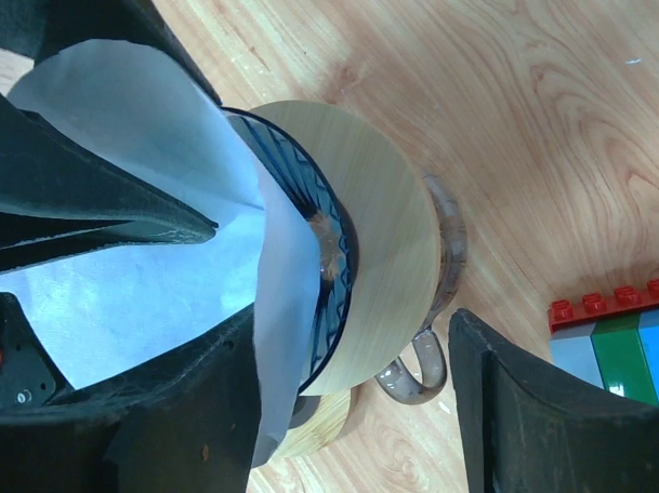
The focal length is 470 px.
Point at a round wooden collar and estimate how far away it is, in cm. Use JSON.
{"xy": [374, 181], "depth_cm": 17.4}
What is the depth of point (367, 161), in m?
0.174
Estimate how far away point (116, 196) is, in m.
0.110
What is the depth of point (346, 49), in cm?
28.3
